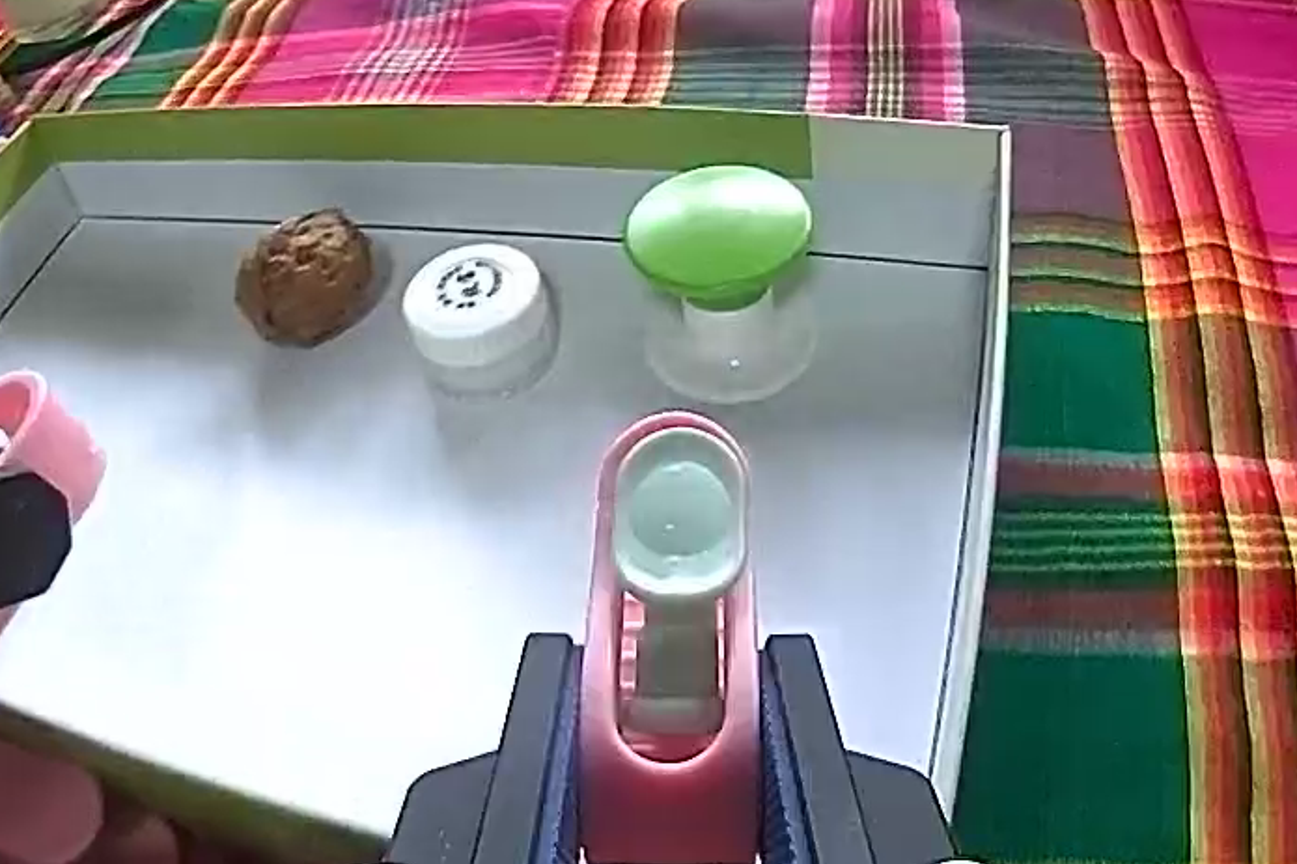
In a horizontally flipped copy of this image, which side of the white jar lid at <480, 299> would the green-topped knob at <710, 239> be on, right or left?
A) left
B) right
A

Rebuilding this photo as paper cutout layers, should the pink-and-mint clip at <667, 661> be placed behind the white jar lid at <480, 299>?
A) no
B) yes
A

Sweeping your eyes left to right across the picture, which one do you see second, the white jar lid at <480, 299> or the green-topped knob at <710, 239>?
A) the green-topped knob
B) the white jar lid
A

